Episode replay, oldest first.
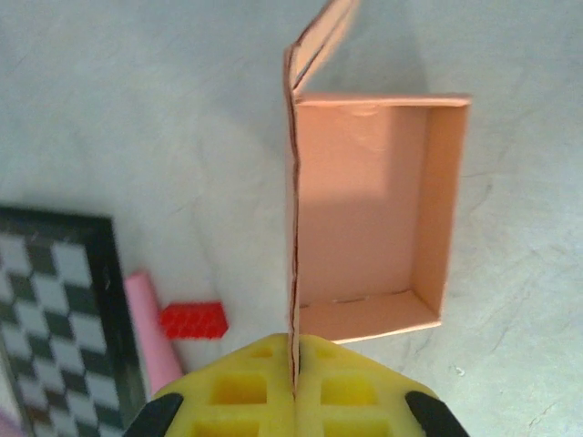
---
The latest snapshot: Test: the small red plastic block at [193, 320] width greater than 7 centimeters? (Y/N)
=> N
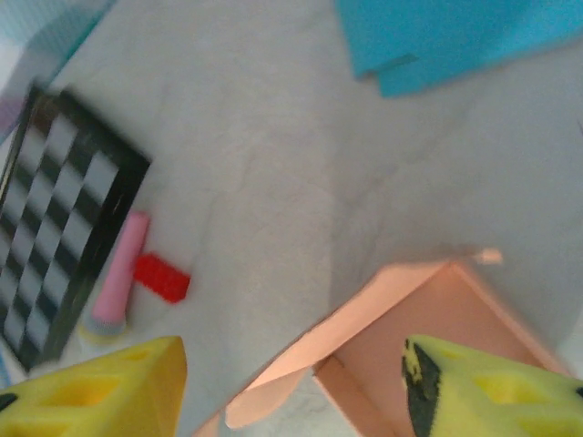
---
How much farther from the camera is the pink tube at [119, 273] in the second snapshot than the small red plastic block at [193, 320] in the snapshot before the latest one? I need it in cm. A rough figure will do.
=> 6
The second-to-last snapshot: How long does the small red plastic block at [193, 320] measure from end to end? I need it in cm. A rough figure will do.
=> 7
